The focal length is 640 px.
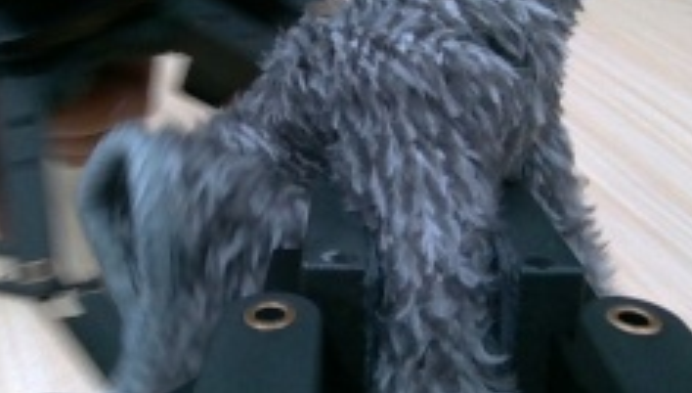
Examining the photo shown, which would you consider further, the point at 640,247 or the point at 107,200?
the point at 640,247

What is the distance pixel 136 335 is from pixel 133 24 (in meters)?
0.101

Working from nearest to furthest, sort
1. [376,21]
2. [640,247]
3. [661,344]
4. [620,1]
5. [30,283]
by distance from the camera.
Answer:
[661,344] → [376,21] → [30,283] → [640,247] → [620,1]

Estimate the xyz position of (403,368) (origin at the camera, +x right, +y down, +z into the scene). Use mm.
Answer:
(7, 20, 75)

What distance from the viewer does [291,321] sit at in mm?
68

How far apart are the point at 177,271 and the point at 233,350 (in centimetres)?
3.0

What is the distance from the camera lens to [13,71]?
148 millimetres

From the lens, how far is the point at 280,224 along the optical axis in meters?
0.090

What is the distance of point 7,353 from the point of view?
0.240 metres

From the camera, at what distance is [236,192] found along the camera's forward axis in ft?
0.293

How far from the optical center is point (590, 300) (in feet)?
0.243

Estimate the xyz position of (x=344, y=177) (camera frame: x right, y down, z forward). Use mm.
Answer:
(0, -3, 84)

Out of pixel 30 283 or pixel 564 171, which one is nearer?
pixel 564 171

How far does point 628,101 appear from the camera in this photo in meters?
0.365

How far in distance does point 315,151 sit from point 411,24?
22mm

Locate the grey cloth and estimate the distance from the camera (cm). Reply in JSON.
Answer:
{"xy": [420, 109], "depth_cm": 8.1}

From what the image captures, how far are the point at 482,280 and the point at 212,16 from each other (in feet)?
0.401

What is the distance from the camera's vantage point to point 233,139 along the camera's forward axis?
0.306ft
